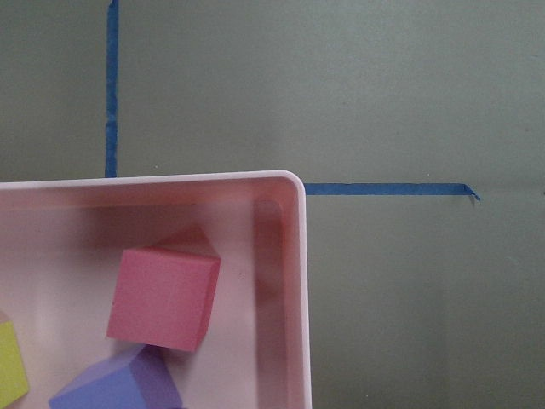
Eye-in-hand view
What's the camera's distance to pixel (285, 306), in cm?
roughly 33.6 centimeters
How far apart are pixel (25, 161) and pixel (52, 382) in real space, point to point, in cm?
roughly 19.0 centimeters
How far are pixel (355, 356) and pixel (505, 130) from each other, in cm?
roughly 23.8 centimeters
